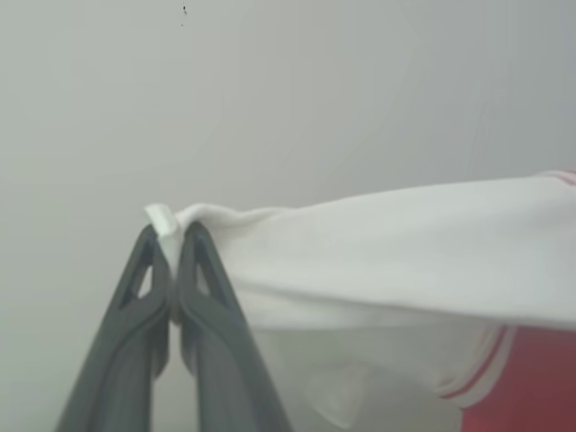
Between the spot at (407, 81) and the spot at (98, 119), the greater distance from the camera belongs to the spot at (407, 81).
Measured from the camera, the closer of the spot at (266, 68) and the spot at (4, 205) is the spot at (4, 205).
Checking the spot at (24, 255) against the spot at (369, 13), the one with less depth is the spot at (24, 255).
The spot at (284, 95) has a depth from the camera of 61 cm.
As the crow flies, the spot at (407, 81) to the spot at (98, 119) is 42 cm.
